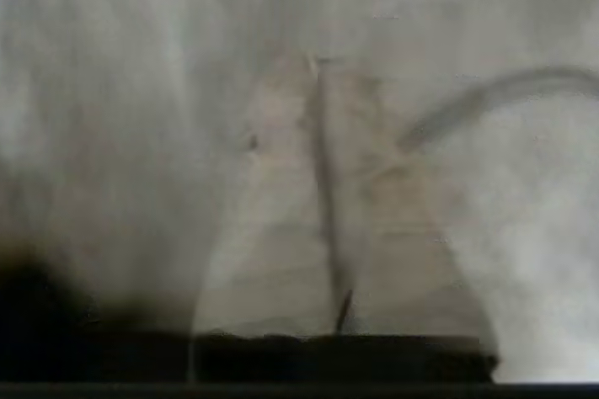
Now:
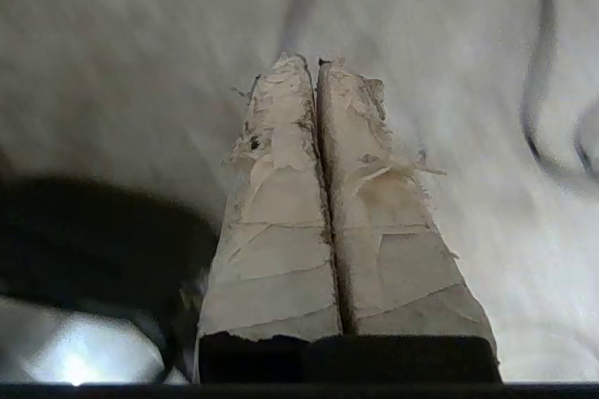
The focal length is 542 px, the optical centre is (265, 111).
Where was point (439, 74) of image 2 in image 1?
[527, 229]
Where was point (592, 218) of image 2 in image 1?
out of view
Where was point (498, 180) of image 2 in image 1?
[575, 311]
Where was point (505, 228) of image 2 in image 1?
[576, 347]
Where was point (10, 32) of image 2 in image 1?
[88, 187]
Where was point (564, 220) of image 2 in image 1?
out of view
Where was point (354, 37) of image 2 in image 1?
[441, 197]
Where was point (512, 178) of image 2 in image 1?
[590, 309]
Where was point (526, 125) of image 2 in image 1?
out of view
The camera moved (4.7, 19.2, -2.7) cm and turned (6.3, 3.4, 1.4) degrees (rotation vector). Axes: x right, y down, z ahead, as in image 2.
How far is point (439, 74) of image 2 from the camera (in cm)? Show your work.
Same point in image 1: (527, 229)
Lens distortion: small
Corrected for the turn = (527, 229) rotated by (-6.3, -3.4, -1.4) degrees = (499, 283)
Parallax in y = 283 - 74 = 209 px
Pixels from centre = 283 - 111 = 172 px
Depth = (focal length * move down - pixels from centre * move ahead) / parallax = (542 * 19.2 - 172 * (-2.7)) / 209 = (10406.4 - (-464.4)) / 209 = 10870.8 / 209 = 52.0 cm
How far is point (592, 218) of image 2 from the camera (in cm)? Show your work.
Same point in image 1: out of view, so can't triangulate
Depth by eye: about 62.8 cm
